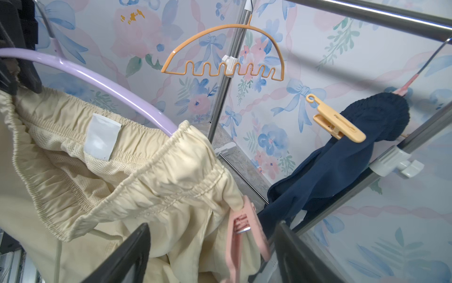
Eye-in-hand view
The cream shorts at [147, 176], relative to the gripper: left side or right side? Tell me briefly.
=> Easy: left.
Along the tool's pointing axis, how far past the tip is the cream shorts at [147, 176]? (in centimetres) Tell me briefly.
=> Roughly 3 cm ahead of the tips.
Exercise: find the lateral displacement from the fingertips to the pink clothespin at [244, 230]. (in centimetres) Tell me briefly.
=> 2 cm right or so.
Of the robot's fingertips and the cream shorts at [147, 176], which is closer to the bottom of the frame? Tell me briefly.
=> The robot's fingertips are closer to the bottom edge than the cream shorts at [147, 176].
